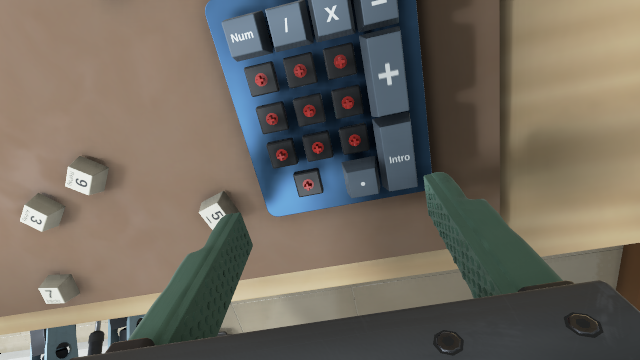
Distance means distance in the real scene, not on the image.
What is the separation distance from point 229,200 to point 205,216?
1.7 cm

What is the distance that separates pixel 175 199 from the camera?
0.664 feet

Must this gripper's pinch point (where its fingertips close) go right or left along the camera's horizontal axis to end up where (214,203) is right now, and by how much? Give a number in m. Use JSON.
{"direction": "left", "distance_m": 0.069}

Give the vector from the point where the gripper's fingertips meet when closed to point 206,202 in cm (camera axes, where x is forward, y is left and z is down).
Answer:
(4.6, 7.6, -0.1)

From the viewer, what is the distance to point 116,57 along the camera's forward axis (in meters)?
0.170

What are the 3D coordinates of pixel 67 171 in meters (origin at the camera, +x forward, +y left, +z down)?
(0.184, 0.145, -0.005)

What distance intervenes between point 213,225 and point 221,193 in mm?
20

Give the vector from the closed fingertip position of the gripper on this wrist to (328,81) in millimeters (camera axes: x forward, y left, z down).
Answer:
(4, 2, -63)

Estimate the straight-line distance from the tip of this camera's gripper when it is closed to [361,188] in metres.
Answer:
0.019

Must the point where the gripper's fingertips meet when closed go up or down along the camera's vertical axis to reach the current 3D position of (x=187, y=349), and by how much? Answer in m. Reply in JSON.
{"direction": "down", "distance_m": 0.019}

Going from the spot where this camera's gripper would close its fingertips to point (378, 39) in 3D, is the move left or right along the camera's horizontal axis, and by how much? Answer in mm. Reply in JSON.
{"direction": "right", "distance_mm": 18}

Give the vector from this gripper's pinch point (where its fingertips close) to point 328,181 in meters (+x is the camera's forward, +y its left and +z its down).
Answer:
(0.024, 0.002, -0.014)

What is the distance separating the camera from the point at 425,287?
123.1 centimetres

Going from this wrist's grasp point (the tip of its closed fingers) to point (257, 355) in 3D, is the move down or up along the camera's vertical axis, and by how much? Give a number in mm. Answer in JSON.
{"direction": "down", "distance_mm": 18}

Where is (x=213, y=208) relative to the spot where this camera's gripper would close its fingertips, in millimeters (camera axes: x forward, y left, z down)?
(38, 69, 2)

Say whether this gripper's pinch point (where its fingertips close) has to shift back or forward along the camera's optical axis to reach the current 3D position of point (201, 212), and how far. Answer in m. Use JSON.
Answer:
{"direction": "forward", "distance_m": 0.040}

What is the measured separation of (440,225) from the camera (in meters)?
0.126

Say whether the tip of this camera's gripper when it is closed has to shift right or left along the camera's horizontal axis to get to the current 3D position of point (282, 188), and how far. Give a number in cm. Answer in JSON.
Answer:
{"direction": "left", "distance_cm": 2.7}

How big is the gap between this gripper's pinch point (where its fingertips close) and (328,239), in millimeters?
63

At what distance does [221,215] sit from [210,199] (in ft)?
0.046
